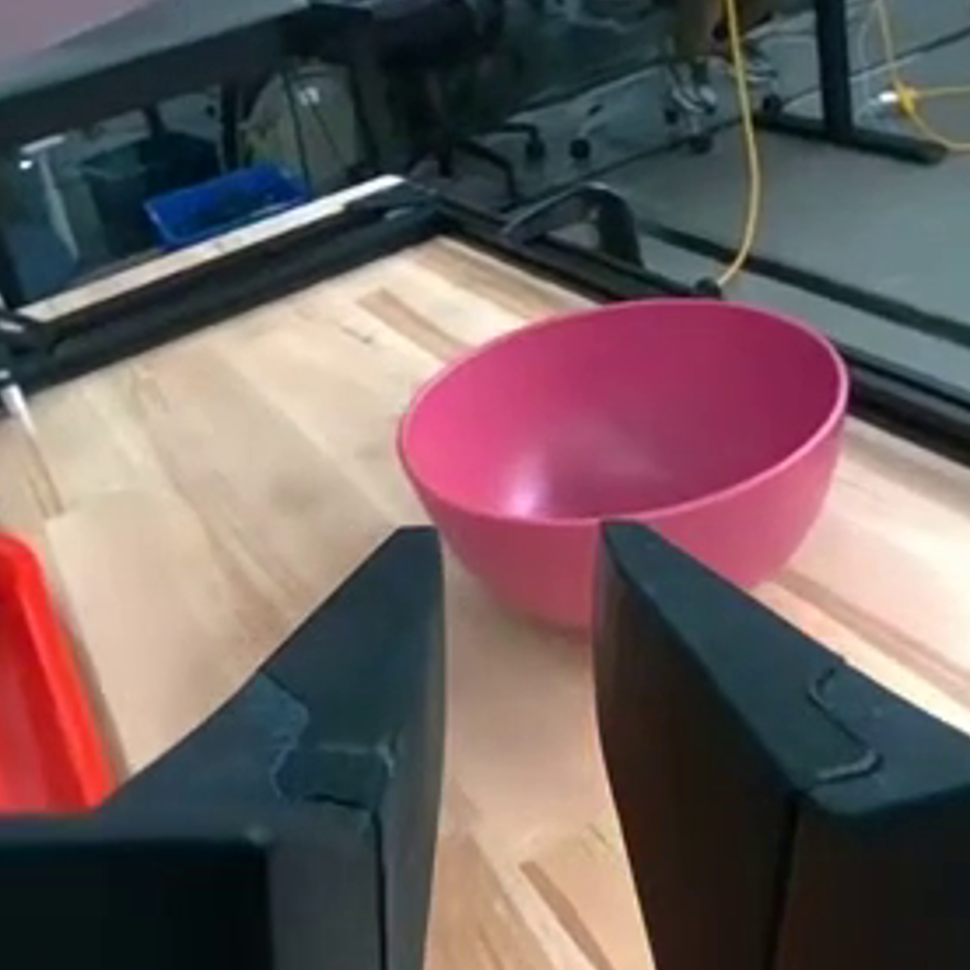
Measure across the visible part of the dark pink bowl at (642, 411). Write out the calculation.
Actual size: about 13.9 cm
Edges: (428, 510), (845, 403)
Apparent size = sqrt((845 - 428)^2 + (510 - 403)^2) = 431 px
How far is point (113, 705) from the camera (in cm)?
42.2
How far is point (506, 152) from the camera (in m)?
3.910
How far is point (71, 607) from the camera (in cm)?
48.7
